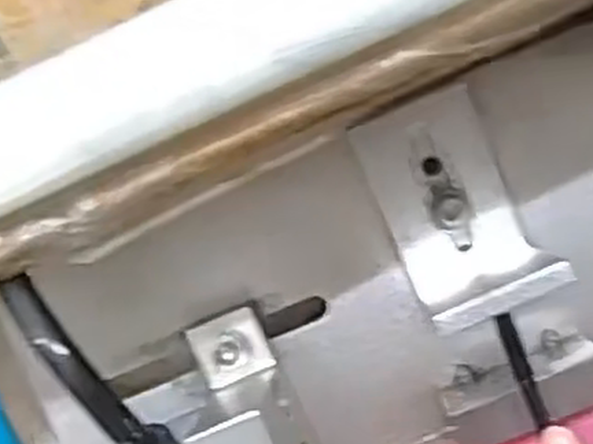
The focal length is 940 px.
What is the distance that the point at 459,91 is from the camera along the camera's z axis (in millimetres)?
280

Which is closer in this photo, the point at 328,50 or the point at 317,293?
the point at 328,50

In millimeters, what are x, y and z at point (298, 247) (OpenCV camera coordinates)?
(1, 8, 291)

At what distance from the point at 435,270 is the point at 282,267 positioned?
0.05 meters

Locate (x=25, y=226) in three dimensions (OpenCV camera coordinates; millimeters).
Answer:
(-59, 2, 223)

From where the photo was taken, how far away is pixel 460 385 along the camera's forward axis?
11.31 inches

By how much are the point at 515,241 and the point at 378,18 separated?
10.6 cm

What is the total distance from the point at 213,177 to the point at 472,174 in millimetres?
93

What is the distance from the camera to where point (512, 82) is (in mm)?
289

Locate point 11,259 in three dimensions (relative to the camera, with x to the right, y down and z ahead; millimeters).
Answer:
(-63, 9, 226)

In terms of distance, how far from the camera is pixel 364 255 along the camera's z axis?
291 millimetres

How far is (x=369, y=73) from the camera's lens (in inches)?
8.37

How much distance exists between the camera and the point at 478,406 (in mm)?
261

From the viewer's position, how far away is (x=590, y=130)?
0.944 ft

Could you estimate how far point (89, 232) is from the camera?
0.743 feet

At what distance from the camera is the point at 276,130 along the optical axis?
218 millimetres

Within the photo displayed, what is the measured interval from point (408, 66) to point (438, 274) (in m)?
0.09

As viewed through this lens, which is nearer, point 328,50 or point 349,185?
point 328,50

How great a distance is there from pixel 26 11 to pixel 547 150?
150 millimetres

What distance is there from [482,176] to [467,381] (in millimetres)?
64
